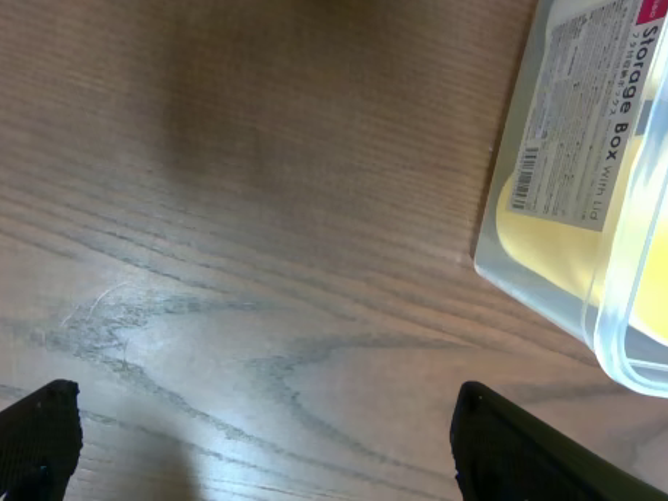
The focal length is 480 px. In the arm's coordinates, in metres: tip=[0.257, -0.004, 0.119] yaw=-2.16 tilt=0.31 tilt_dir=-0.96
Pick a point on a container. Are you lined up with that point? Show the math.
Container: pixel (600, 243)
Going straight down, the gripper lands at: (233, 269)
Offset right in the picture ~ 0.100 m
Offset up in the picture ~ 0.028 m
Picture right, in the arm's axes = (cos(yaw), sin(yaw)) = (cos(-2.16), sin(-2.16)) = (-0.556, -0.831)
Picture up, in the arm's axes = (-sin(yaw), cos(yaw)) = (0.831, -0.556)
Move = offset right * picture right + offset up * picture up = 0.100 * (-0.556, -0.831) + 0.028 * (0.831, -0.556) = (-0.032, -0.099) m
New position = tip + move = (0.257, -0.004) + (-0.032, -0.099) = (0.225, -0.103) m
Distance to move = sqrt((-0.032)**2 + (-0.099)**2) = 0.104 m
Lined up (within 0.02 m)? 0.104 >= 0.02, so no
